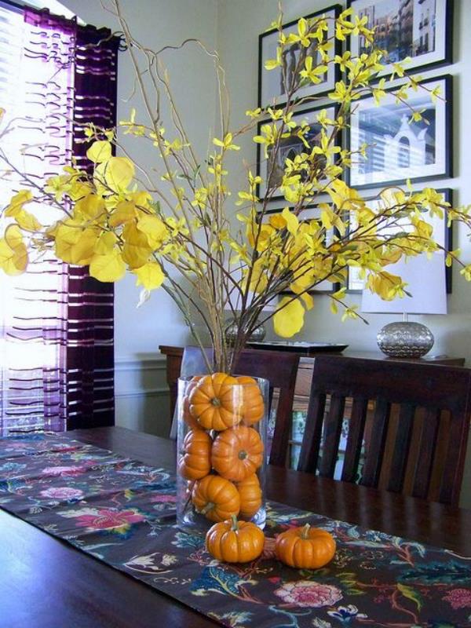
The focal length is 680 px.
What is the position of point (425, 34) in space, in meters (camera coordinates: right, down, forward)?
(0.75, -1.11, 2.72)

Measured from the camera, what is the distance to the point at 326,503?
1242 millimetres

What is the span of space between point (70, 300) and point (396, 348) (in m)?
1.39

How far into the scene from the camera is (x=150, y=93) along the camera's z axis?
3.46 metres

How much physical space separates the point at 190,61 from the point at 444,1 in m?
1.45

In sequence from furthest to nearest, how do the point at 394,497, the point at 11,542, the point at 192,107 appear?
the point at 192,107 → the point at 394,497 → the point at 11,542

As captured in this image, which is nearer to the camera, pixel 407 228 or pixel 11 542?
pixel 11 542

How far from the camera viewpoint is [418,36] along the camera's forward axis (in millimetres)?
2740

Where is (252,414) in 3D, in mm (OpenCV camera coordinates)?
(25, 146, 994)

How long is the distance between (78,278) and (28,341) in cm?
34

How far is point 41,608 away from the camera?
30.9 inches

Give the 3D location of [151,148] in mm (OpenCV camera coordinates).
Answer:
(-427, -835, 3461)

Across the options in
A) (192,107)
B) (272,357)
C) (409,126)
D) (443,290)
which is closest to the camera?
(272,357)

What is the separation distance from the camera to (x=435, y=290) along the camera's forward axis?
2.31m

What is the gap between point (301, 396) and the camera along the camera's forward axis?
2607 mm

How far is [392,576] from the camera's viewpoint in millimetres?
892

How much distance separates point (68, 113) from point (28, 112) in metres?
0.17

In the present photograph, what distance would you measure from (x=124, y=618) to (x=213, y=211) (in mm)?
565

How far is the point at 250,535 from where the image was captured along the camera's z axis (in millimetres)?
920

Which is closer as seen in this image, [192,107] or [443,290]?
[443,290]

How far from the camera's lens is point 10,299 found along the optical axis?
2840 mm

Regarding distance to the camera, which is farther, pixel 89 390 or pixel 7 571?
pixel 89 390

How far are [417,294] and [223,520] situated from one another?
1.52 meters
